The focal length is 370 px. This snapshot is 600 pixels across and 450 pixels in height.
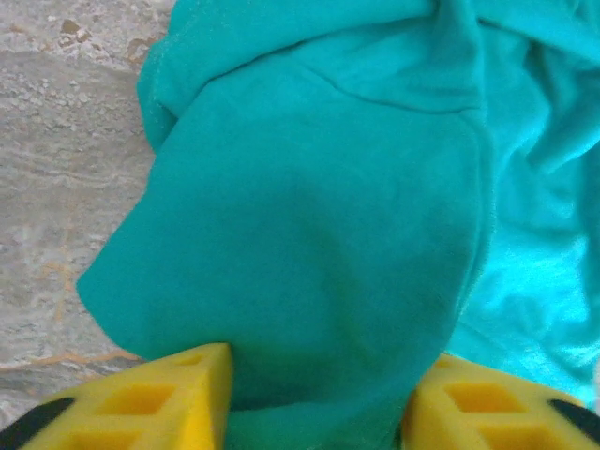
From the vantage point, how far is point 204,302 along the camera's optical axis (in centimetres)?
9.1

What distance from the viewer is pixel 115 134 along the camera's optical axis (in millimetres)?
130

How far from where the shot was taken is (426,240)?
7.9cm

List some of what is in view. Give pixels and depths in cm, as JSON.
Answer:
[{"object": "teal t-shirt", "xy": [319, 207], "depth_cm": 8.8}]

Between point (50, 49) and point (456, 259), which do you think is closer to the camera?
point (456, 259)

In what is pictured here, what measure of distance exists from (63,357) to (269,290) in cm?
8.8

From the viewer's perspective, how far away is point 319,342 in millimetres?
81

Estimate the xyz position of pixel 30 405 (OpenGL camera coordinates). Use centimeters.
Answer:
(-9.2, -6.0, -12.2)

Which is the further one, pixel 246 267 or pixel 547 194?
pixel 547 194

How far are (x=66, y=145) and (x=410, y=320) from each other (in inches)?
4.95

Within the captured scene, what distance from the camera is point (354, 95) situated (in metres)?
0.11

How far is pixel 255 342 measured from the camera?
85mm

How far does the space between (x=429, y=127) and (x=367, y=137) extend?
17 mm

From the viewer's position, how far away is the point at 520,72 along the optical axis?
132 mm

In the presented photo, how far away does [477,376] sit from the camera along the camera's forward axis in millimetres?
71

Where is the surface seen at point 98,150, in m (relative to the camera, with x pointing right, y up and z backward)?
(-0.073, 0.027, -0.129)

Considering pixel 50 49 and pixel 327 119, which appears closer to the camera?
pixel 327 119
